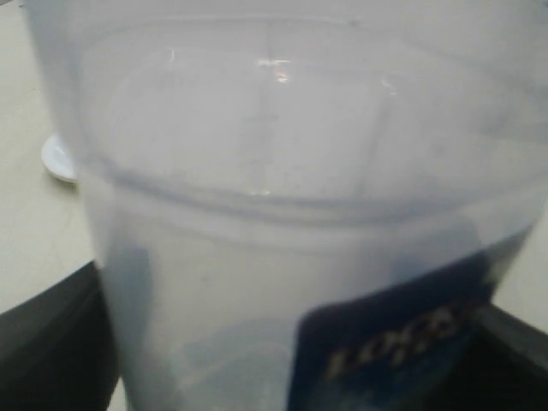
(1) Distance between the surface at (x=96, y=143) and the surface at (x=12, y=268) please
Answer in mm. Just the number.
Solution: 94
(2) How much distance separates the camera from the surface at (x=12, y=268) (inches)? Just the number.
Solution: 7.5
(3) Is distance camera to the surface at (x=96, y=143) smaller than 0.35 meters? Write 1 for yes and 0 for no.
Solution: 1
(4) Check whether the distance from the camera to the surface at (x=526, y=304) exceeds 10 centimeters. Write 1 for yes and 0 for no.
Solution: 1
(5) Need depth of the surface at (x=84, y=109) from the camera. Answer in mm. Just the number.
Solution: 288
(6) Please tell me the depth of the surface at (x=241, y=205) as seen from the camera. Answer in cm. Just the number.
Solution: 21.6
